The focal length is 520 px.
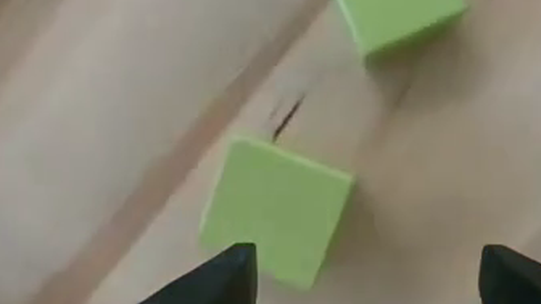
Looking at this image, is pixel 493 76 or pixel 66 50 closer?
pixel 493 76

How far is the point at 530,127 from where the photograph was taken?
0.455ft

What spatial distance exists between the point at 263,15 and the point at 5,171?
0.089 m

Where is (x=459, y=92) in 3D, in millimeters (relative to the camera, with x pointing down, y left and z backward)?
(-17, -53, -142)

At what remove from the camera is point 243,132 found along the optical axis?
0.498ft

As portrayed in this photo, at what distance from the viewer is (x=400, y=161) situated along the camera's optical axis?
14.4cm

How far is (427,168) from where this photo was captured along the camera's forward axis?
0.143 meters

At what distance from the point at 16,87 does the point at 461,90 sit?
0.130 meters

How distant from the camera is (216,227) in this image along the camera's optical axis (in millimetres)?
125

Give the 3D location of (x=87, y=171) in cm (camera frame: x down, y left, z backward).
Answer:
(0.6, 5.3, -15.9)

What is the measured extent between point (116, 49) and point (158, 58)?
0.042ft

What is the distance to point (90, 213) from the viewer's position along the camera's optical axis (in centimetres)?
15.8

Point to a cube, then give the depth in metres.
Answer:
(276,213), 0.123 metres

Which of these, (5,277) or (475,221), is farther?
(5,277)

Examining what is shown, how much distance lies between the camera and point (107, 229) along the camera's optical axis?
0.157 m

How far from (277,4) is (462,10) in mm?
52

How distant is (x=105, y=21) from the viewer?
0.160 meters
